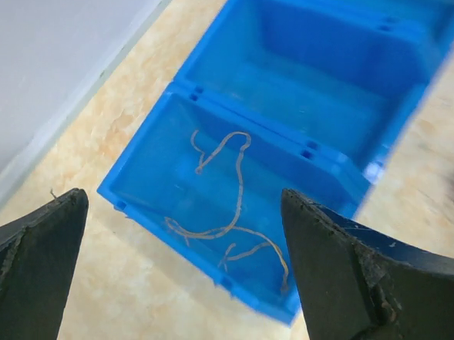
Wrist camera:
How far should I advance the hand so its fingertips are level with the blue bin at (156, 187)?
17.6cm more.

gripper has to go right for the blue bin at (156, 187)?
no

